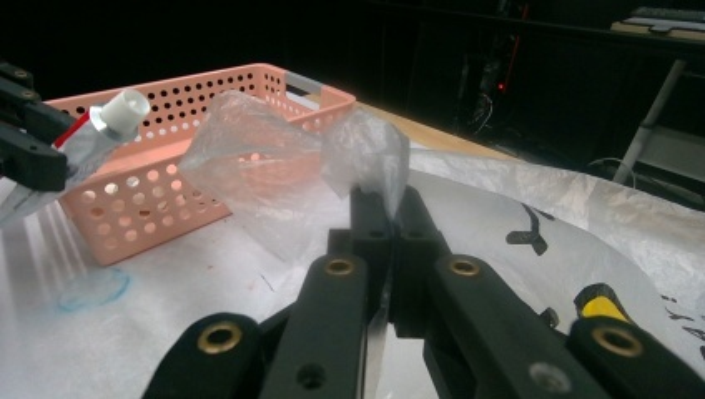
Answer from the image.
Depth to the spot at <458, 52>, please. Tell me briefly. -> About 1.73 m.
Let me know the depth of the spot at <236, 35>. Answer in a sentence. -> That's 1.25 m.
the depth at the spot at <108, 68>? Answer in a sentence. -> That's 1.00 m.
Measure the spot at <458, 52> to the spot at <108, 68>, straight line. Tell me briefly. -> About 1.43 m.
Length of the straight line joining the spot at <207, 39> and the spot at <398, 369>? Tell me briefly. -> Roughly 1.24 m.
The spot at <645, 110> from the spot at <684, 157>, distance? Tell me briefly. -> 0.21 m
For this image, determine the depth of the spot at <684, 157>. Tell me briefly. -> Approximately 1.29 m.
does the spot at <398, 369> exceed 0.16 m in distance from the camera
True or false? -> True
